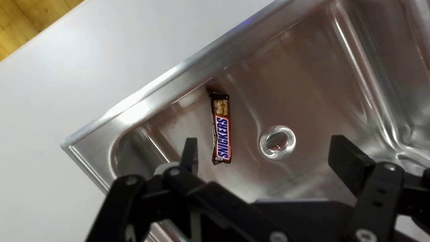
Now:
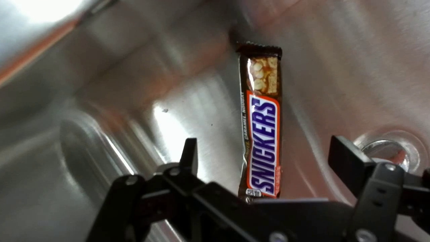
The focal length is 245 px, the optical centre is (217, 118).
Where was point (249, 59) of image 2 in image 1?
[215, 100]
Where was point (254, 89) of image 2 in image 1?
[217, 113]
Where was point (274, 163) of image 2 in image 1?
[227, 145]
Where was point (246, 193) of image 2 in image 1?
[215, 159]
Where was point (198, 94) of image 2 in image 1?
[191, 114]
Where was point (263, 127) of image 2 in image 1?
[222, 129]
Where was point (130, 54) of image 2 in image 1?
hidden
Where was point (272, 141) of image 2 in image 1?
[226, 135]
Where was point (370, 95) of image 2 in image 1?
[269, 112]
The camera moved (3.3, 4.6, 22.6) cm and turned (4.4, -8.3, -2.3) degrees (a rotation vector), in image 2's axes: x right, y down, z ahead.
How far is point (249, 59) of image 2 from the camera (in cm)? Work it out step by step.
In image 1: (215, 100)
Lens distortion: small
Corrected for the turn = (215, 100) rotated by (-4.4, 8.3, 2.3) degrees = (251, 119)
Disparity in y = 119 - 59 = 60 px
Pixels from centre = 119 - 118 = 1 px
Depth = (focal length * move down - pixels from centre * move ahead) / disparity = (245 * 4.6 - 1 * 22.6) / 60 = (1127 - 22.6) / 60 = 1104.4 / 60 = 18.4 cm
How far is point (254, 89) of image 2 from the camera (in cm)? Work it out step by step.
In image 1: (217, 113)
Lens distortion: small
Corrected for the turn = (217, 113) rotated by (-4.4, 8.3, 2.3) degrees = (253, 133)
Disparity in y = 133 - 89 = 44 px
Pixels from centre = 133 - 118 = 15 px
Depth = (focal length * move down - pixels from centre * move ahead) / disparity = (245 * 4.6 - 15 * 22.6) / 44 = (1127 - 339) / 44 = 788 / 44 = 17.9 cm
